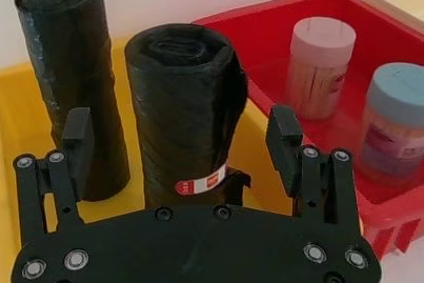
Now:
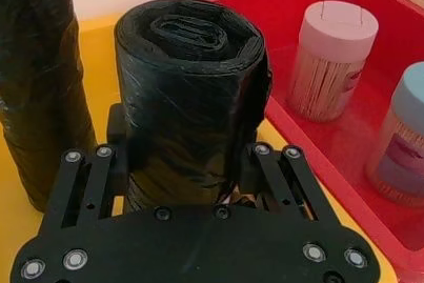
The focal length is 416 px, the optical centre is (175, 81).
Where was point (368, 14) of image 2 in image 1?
[347, 26]
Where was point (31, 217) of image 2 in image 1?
hidden
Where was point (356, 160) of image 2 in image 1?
hidden
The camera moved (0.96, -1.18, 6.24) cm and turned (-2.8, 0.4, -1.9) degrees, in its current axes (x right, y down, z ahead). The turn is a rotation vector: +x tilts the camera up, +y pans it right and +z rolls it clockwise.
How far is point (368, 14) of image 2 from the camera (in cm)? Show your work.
In image 1: (347, 26)
Lens distortion: small
Without the rotation = (347, 26) rotated by (2.8, -0.4, 1.9) degrees = (347, 11)
Shift in x = 347 - 368 = -21 px
Pixels from centre = 347 - 175 = 172 px
Depth = (focal length * move right - pixels from centre * move ahead) / shift = (416 * 0.96 - 172 * 6.24) / (-21) = (399.36 - 1073.28) / (-21) = -673.92 / (-21) = 32.1 cm
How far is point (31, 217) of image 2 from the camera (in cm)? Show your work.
In image 1: hidden, so can't triangulate
Depth ≈ 28.8 cm
